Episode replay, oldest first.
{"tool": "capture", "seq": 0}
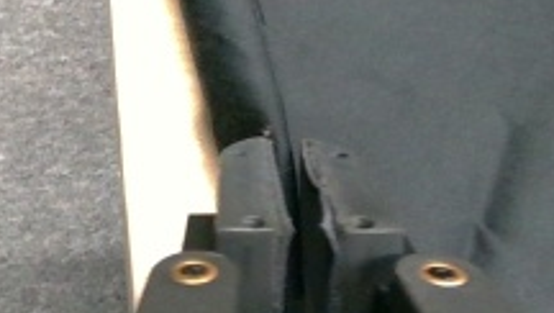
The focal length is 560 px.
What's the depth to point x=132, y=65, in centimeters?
13.2 cm.
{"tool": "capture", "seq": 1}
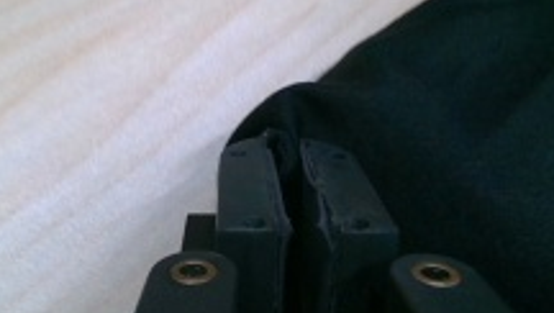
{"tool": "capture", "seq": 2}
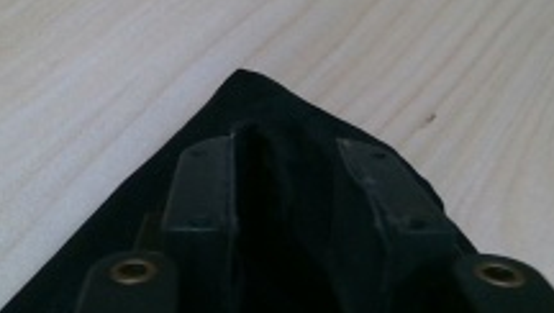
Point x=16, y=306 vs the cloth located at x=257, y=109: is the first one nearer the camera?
Yes.
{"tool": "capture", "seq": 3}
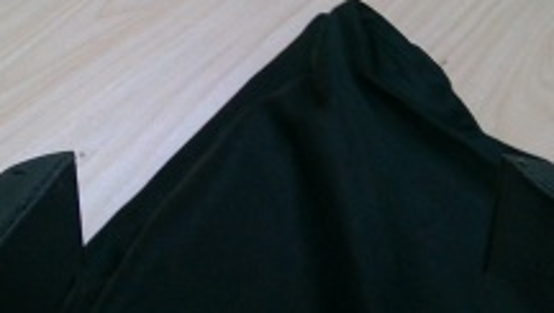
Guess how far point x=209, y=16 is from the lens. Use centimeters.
26.8 cm.
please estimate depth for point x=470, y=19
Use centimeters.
28.6 cm.
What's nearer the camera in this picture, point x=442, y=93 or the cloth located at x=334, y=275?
The cloth located at x=334, y=275.
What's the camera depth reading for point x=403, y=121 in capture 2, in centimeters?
18.5 cm.
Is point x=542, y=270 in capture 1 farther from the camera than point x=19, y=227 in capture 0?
No.
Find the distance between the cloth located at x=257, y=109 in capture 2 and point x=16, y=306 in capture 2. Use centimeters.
8.9 cm.
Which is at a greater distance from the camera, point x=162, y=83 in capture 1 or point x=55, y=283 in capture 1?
Point x=162, y=83 in capture 1.
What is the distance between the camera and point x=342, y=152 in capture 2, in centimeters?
10.3 cm.
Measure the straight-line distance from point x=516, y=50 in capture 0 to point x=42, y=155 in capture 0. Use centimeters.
75.5 cm.
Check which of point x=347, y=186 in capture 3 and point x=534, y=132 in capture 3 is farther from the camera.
Point x=534, y=132 in capture 3.
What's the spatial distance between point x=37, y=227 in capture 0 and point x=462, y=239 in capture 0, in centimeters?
74.4 cm.
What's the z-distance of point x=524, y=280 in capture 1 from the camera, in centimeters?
11.0 cm.
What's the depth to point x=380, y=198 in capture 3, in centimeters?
22.3 cm.
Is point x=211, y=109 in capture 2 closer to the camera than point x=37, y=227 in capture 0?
Yes.
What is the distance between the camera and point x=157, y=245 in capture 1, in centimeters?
11.8 cm.
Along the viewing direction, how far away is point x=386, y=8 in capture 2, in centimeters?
20.3 cm.
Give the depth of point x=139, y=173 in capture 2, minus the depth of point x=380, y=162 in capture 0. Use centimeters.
3.5 cm.
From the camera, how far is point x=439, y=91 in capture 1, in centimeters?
14.0 cm.
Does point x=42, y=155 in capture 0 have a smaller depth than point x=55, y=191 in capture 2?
No.
